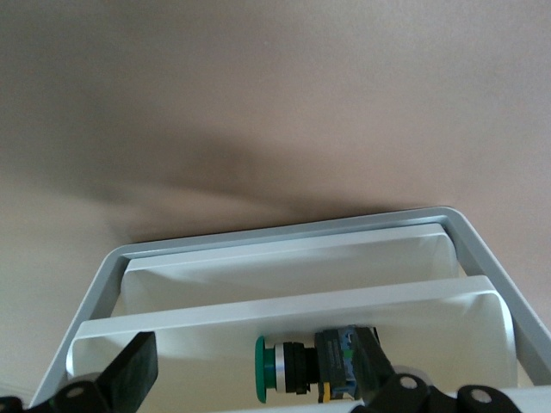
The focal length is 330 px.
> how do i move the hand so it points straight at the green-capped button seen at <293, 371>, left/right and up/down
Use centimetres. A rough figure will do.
right: 2, then down: 3
